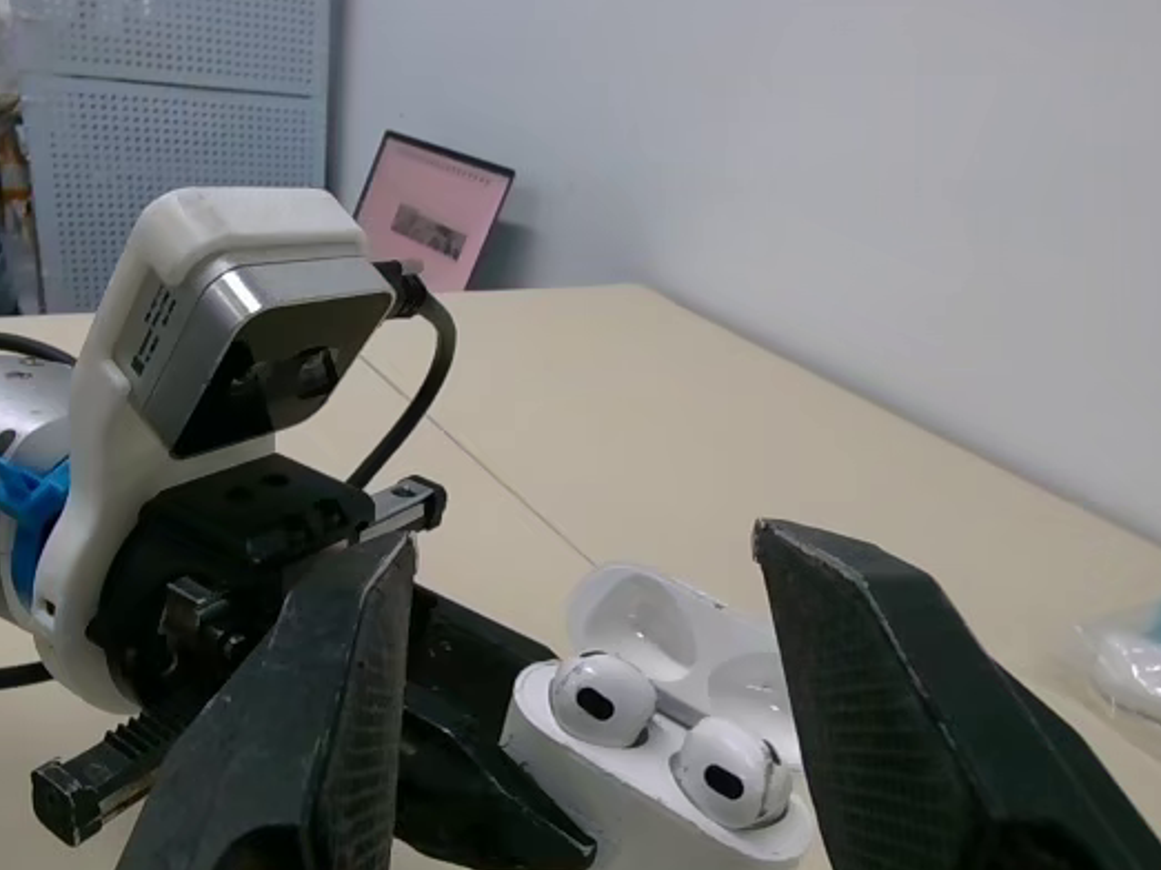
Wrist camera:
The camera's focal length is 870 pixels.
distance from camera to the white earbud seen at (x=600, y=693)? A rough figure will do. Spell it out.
one hundred thirty-eight millimetres
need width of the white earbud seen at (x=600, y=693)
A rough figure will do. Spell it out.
sixteen millimetres
